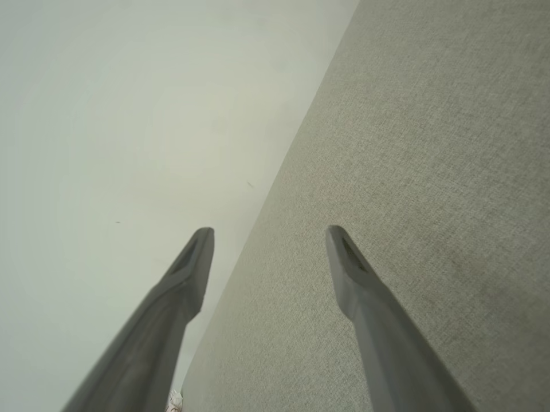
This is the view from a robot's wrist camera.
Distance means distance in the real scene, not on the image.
Pixel 294,81 and pixel 119,80 sit about 32.6 cm from each other.
The camera sees pixel 122,145 at a depth of 58.2 cm.
The distance between the lens and pixel 366,50 is 30.4 cm.
The distance between the camera and pixel 119,80 comes out to 53.3 cm.
